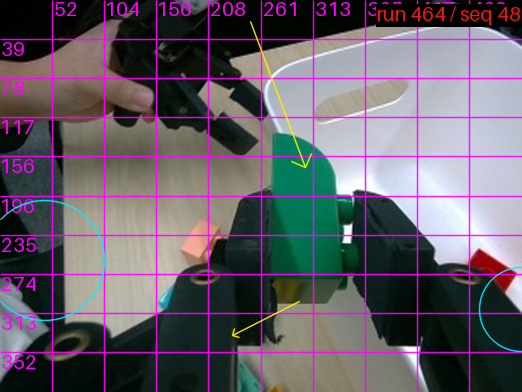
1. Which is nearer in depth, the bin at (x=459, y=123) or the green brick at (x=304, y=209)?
the green brick
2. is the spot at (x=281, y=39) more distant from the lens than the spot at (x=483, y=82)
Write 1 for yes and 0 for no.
1
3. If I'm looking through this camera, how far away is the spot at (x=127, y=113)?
33.8 cm
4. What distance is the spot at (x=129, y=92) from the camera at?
27.3 cm
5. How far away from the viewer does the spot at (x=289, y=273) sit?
9.2 cm
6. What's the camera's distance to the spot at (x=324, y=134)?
28.9 cm
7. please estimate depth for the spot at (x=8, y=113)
31.5 cm
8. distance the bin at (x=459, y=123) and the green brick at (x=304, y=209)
25.0 cm
